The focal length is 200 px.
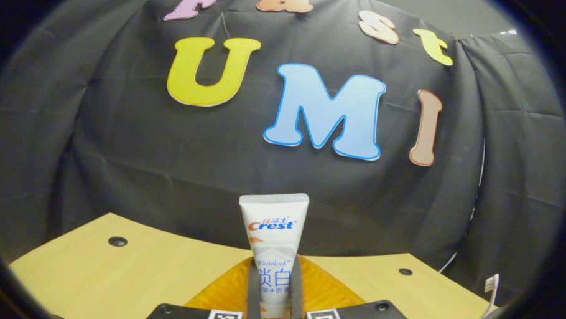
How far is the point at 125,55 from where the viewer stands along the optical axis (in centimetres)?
58.1

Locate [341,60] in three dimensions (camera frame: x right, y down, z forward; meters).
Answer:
(0.223, -0.423, 0.638)

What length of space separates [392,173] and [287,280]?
2.176 feet

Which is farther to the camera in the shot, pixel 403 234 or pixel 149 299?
pixel 403 234

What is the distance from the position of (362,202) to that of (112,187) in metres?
0.937

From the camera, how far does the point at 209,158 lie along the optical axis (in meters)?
0.597

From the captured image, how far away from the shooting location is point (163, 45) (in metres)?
0.599

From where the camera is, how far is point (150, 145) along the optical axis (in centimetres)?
58.1

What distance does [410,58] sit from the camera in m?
0.671

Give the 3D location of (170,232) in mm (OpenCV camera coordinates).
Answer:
(-390, 283, 571)

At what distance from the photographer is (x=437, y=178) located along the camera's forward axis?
1.959 ft

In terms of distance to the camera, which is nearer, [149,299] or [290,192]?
[149,299]

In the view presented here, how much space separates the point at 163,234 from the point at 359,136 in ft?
2.455

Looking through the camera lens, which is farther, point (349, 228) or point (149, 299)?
point (349, 228)

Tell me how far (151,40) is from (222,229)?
962 mm

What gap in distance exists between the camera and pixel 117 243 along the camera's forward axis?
0.365 metres

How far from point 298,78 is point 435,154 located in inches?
24.04

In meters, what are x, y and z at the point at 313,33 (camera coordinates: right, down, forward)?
(0.126, -0.568, 0.640)

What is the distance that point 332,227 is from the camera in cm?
61.8

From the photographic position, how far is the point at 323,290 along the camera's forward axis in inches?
3.19

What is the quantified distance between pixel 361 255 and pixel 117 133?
42.17 inches
